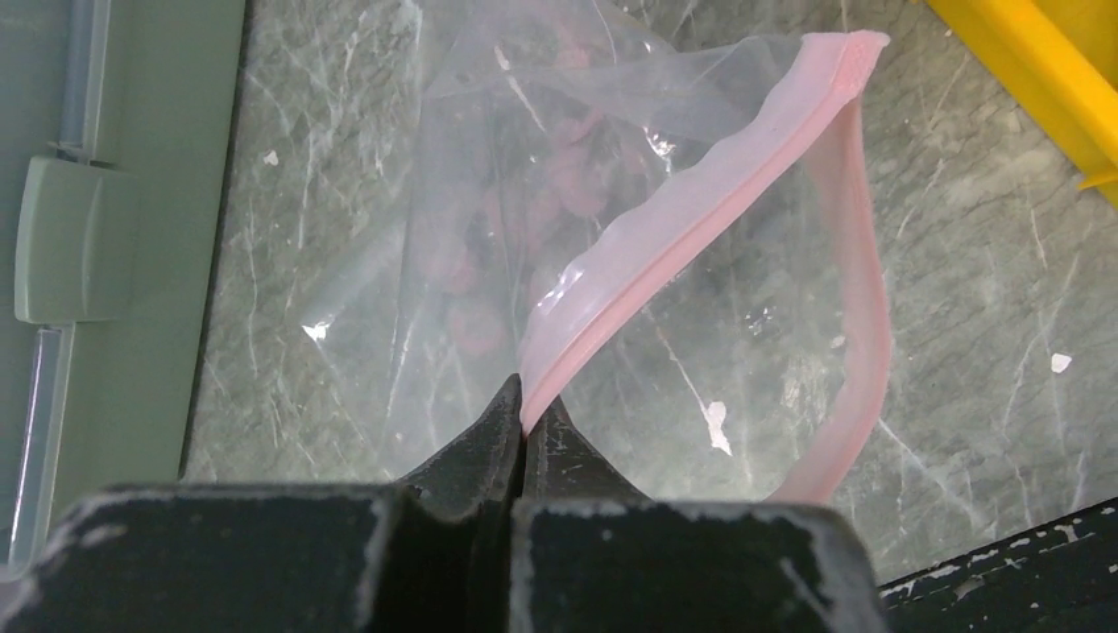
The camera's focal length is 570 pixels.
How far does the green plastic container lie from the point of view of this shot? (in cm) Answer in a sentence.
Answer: I'd estimate 32.2 cm.
